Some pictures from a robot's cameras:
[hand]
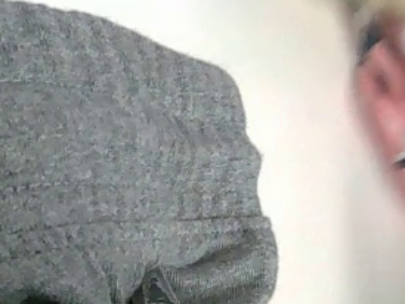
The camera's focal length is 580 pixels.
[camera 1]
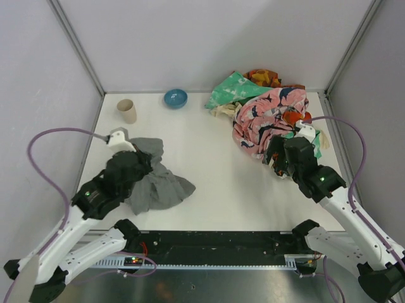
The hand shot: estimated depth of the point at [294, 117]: 537 mm
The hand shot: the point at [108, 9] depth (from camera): 483 mm
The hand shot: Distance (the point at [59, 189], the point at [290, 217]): 408 mm
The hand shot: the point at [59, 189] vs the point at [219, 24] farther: The point at [219, 24]
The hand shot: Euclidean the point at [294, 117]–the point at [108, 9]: 189 mm
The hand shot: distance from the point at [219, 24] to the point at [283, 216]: 180 mm
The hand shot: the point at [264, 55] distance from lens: 545 mm
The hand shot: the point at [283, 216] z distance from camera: 492 mm
